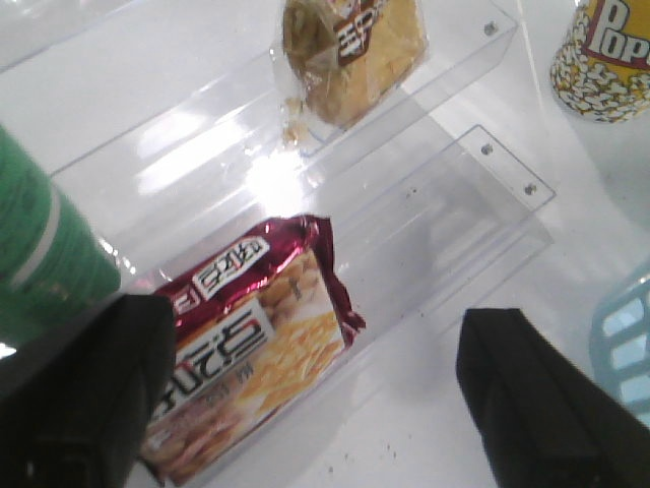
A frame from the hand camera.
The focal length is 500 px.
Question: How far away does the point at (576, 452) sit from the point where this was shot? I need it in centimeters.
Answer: 6.8cm.

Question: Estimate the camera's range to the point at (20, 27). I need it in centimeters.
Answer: 46.9cm.

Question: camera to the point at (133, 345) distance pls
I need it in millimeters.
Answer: 90mm.

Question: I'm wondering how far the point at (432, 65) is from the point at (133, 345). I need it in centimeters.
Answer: 42.3cm.

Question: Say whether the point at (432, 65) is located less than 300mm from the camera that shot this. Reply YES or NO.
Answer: NO.

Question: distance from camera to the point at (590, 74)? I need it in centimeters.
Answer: 39.2cm.

